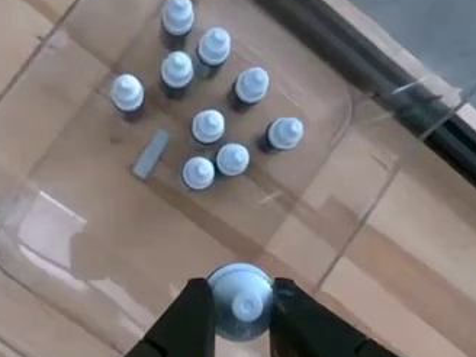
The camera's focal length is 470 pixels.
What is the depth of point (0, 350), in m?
0.284
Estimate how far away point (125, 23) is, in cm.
29.3
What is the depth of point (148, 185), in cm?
29.7
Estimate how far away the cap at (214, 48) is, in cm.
26.0
